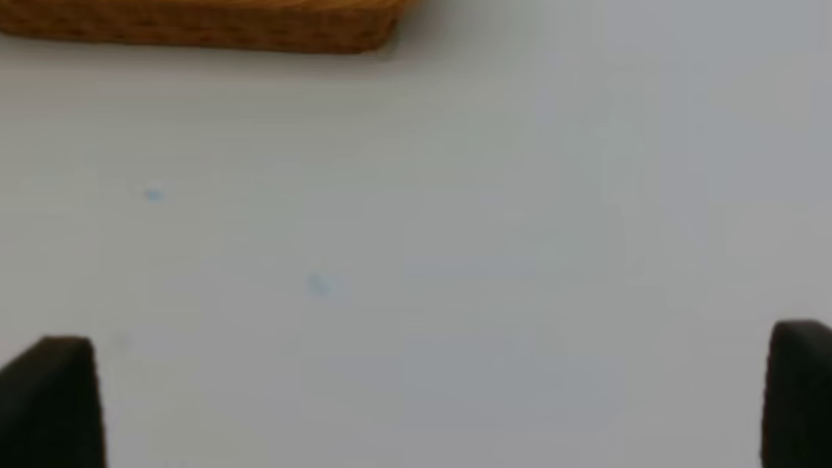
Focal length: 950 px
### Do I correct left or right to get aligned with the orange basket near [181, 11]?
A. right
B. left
B

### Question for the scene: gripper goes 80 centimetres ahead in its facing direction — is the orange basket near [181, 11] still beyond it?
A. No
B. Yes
A

